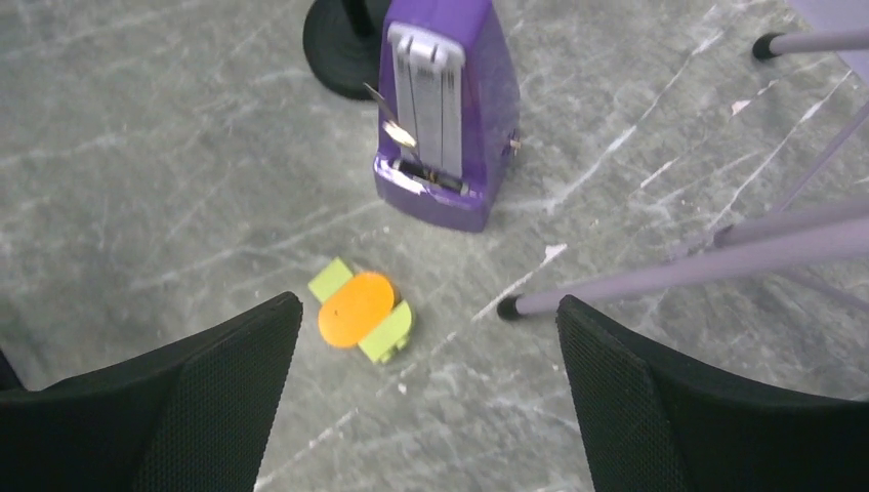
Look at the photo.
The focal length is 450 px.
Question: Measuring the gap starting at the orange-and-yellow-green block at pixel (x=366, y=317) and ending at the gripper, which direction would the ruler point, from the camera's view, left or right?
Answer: right

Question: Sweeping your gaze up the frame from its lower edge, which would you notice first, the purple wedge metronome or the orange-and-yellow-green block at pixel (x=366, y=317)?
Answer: the orange-and-yellow-green block

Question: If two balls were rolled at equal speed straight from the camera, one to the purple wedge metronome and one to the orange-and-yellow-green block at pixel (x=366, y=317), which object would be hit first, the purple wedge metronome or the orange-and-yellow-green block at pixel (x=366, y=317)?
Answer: the purple wedge metronome

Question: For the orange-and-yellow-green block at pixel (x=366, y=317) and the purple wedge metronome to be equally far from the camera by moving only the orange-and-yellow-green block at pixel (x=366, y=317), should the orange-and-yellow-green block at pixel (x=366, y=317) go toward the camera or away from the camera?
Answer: toward the camera

